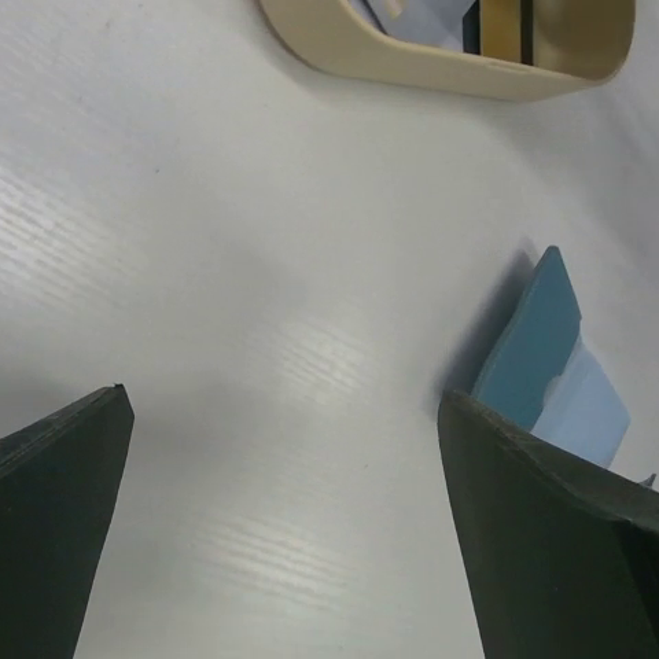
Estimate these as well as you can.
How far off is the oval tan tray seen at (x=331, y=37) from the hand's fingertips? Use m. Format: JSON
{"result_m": 0.13}
